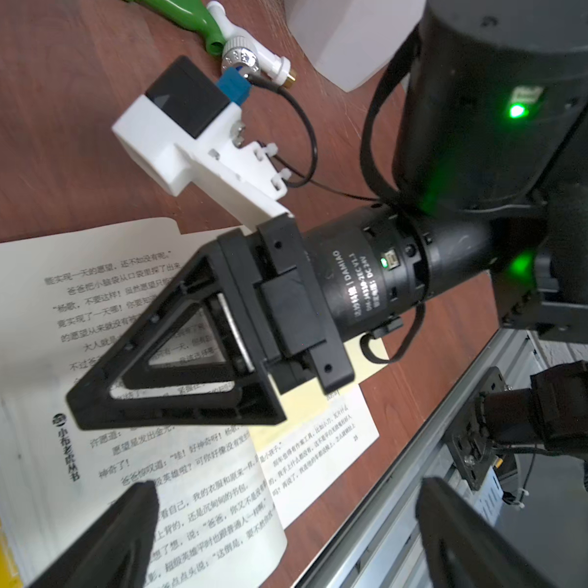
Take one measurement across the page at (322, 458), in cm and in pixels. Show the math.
Actual size: about 5.5 cm
Edge pixels: (297, 428), (338, 477)
Apparent size = sqrt((338 - 297)^2 + (477 - 428)^2) = 64 px
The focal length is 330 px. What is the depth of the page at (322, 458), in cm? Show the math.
Distance from the camera = focal length * actual size / apparent size = 330 * 5.5 / 64 = 28.4 cm
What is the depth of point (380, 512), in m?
0.293
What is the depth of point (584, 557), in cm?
50.8
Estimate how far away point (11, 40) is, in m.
0.219
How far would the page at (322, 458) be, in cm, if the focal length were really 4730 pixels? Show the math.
Distance from the camera = focal length * actual size / apparent size = 4730 * 5.5 / 64 = 406.5 cm
